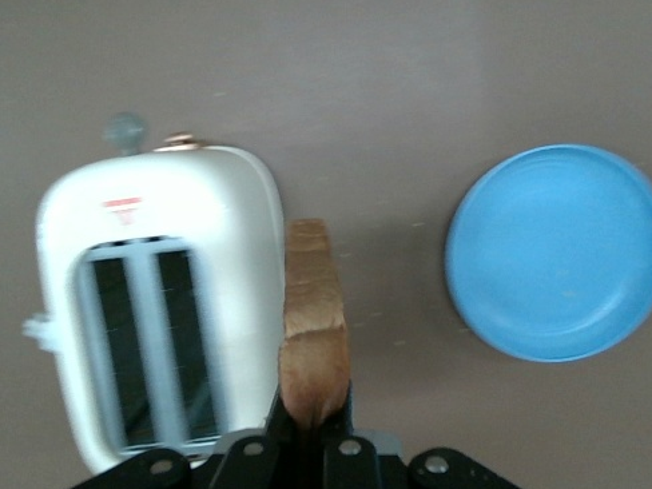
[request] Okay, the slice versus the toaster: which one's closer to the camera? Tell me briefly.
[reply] It's the slice.
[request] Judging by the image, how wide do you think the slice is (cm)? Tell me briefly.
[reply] 1.8 cm or so.
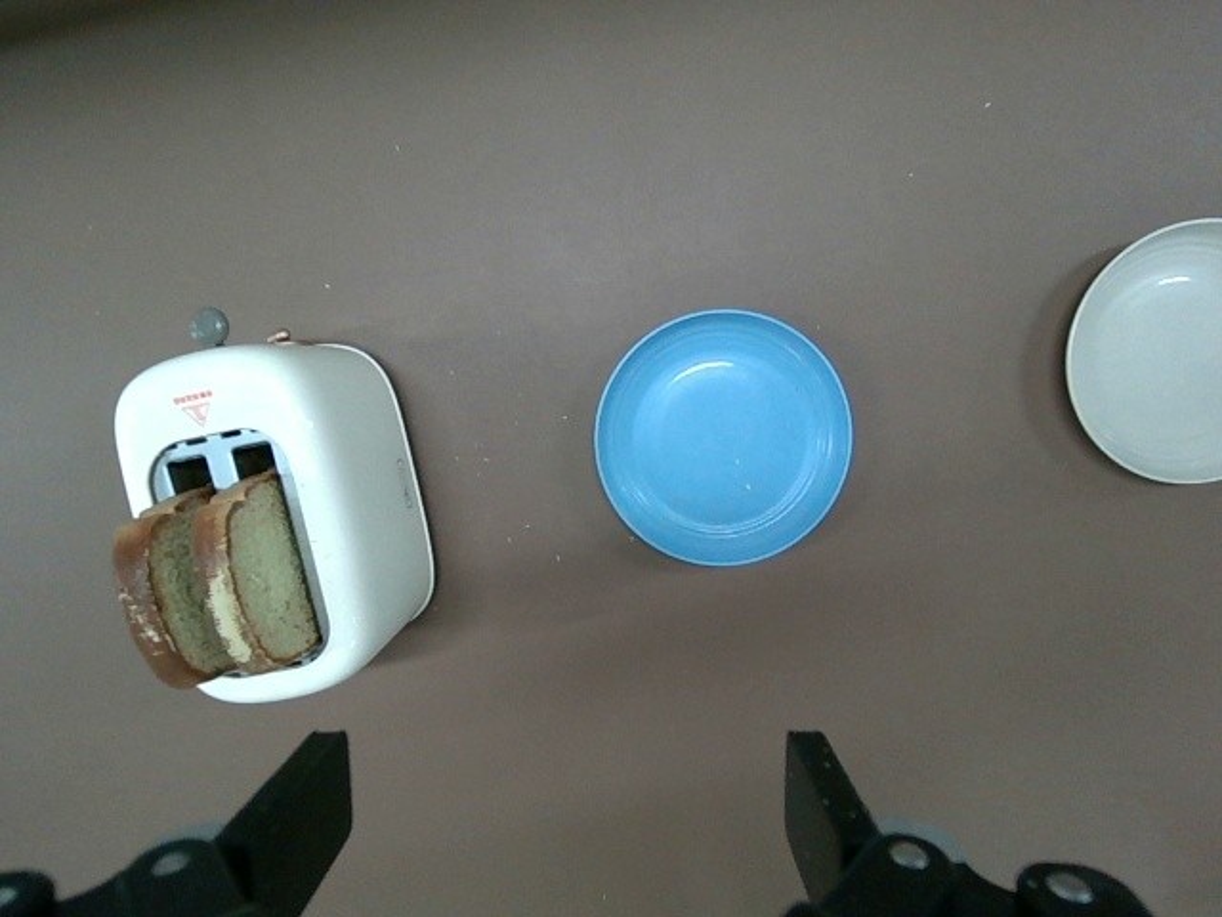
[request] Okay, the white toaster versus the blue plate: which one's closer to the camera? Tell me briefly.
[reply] It's the white toaster.
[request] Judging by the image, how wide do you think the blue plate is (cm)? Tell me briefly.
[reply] 20.1 cm or so.
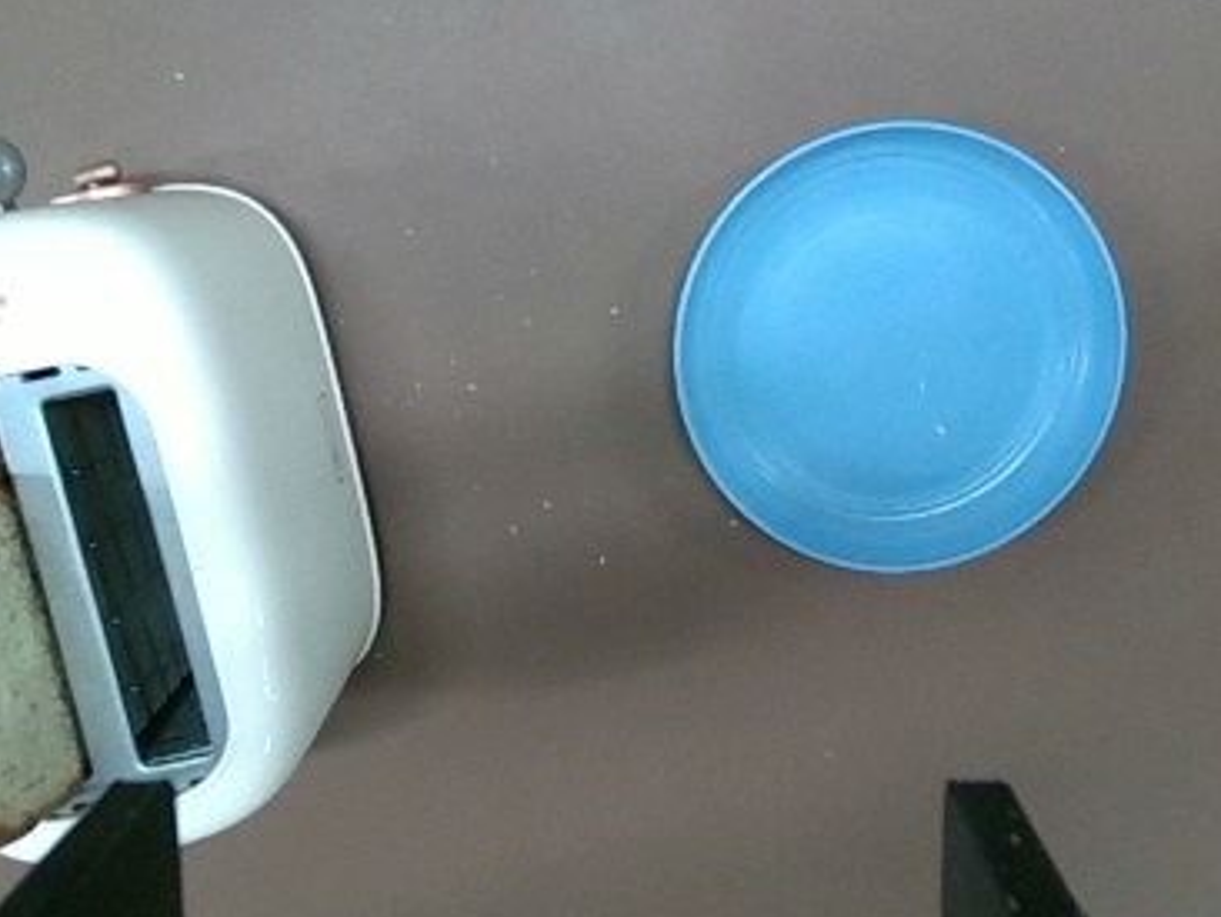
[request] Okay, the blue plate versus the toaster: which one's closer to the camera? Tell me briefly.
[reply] It's the toaster.
